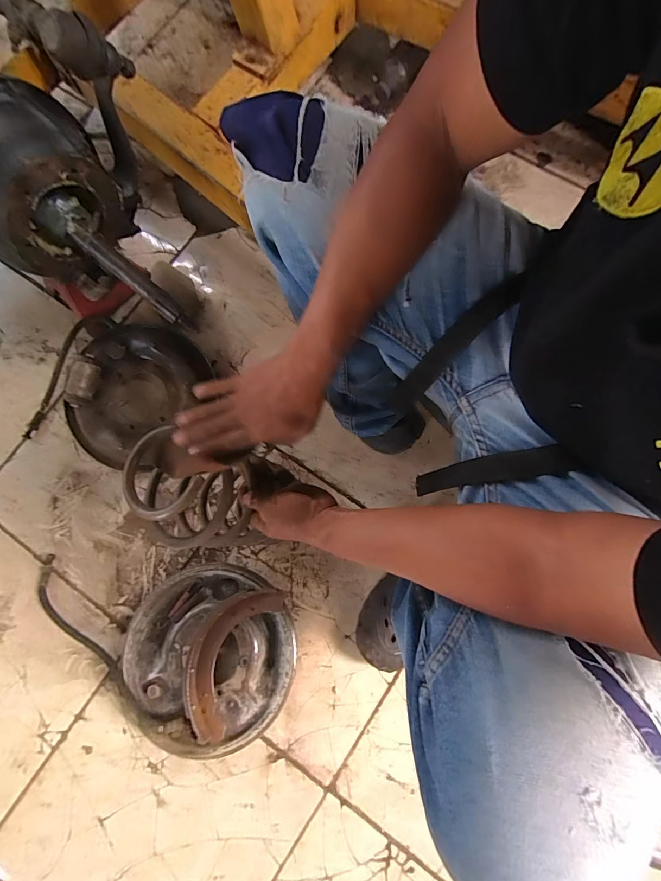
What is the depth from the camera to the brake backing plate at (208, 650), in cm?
61.2
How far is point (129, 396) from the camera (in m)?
0.641
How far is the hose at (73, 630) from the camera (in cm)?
64.8
